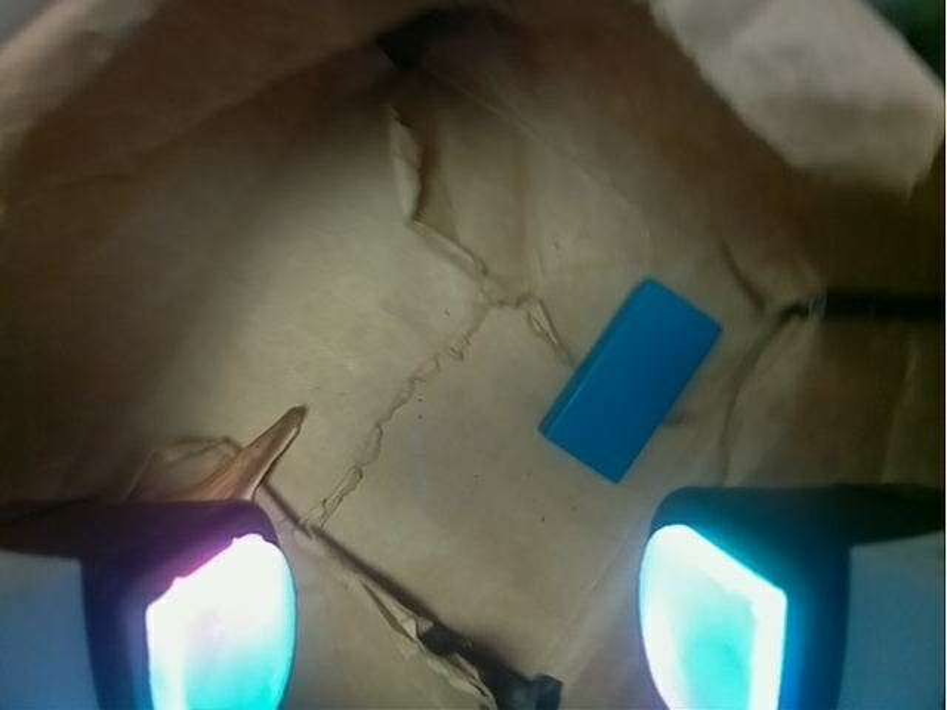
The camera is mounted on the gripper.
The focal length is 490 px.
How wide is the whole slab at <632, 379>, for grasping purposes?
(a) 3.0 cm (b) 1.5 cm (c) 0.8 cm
(a) 3.0 cm

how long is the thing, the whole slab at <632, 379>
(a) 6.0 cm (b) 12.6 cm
(a) 6.0 cm

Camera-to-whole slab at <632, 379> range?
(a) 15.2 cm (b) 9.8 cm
(a) 15.2 cm

